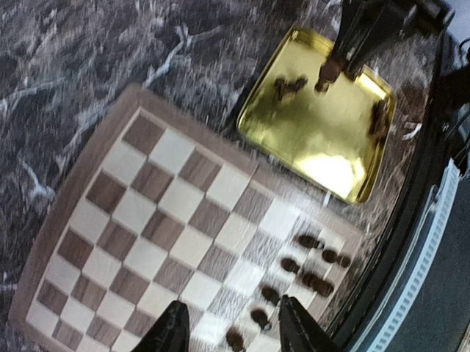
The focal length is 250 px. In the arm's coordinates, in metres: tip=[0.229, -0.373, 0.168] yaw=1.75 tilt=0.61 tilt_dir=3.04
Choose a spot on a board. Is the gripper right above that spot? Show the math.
Board: pixel (164, 215)
Where the gripper would land: (206, 262)
Gap right in the image ~ -0.036 m
Gap up in the image ~ 0.041 m
Image right, in the arm's axes = (cos(yaw), sin(yaw)) = (cos(1.75), sin(1.75)) = (-0.178, 0.984)
Image up, in the arm's axes = (-sin(yaw), cos(yaw)) = (-0.984, -0.178)
Move = gap right * image right + gap up * image up = -0.036 * (-0.178, 0.984) + 0.041 * (-0.984, -0.178) = (-0.034, -0.043) m
Target = tip + move = (0.229, -0.373) + (-0.034, -0.043) = (0.195, -0.416) m
Distance to move = sqrt((-0.034)**2 + (-0.043)**2) = 0.055 m
Lined up (within 0.02 m)? 0.055 >= 0.02, so no
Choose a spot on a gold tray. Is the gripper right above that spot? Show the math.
Gold tray: pixel (316, 132)
Where the gripper would land: (206, 262)
Gap right in the image ~ 0.123 m
Gap up in the image ~ 0.131 m
Image right, in the arm's axes = (cos(yaw), sin(yaw)) = (cos(1.75), sin(1.75)) = (-0.178, 0.984)
Image up, in the arm's axes = (-sin(yaw), cos(yaw)) = (-0.984, -0.178)
Move = gap right * image right + gap up * image up = 0.123 * (-0.178, 0.984) + 0.131 * (-0.984, -0.178) = (-0.151, 0.098) m
Target = tip + move = (0.229, -0.373) + (-0.151, 0.098) = (0.078, -0.275) m
Distance to move = sqrt((-0.151)**2 + 0.098**2) = 0.180 m
Lined up (within 0.02 m)? 0.180 >= 0.02, so no
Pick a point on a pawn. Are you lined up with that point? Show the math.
Pawn: pixel (258, 315)
Where the gripper would land: (206, 262)
Gap right in the image ~ 0.047 m
Gap up in the image ~ -0.055 m
Image right, in the arm's axes = (cos(yaw), sin(yaw)) = (cos(1.75), sin(1.75)) = (-0.178, 0.984)
Image up, in the arm's axes = (-sin(yaw), cos(yaw)) = (-0.984, -0.178)
Move = gap right * image right + gap up * image up = 0.047 * (-0.178, 0.984) + (-0.055) * (-0.984, -0.178) = (0.046, 0.056) m
Target = tip + move = (0.229, -0.373) + (0.046, 0.056) = (0.275, -0.317) m
Distance to move = sqrt(0.046**2 + 0.056**2) = 0.072 m
Lined up (within 0.02 m)? 0.072 >= 0.02, so no
